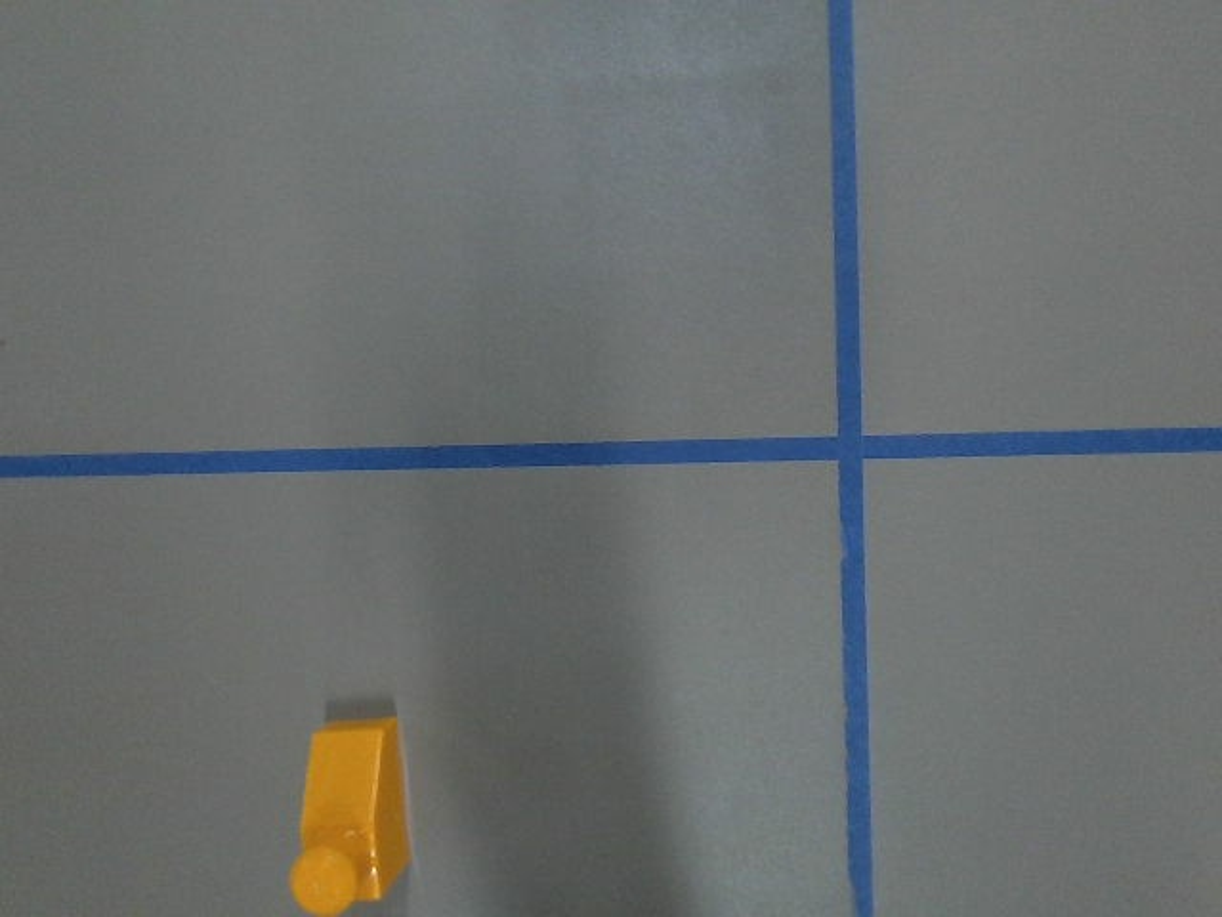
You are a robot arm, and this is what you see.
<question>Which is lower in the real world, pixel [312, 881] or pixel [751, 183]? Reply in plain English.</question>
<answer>The one that's lower is pixel [751, 183].</answer>
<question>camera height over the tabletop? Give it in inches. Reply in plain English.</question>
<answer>The lens's height over the tabletop is 15.0 inches.</answer>
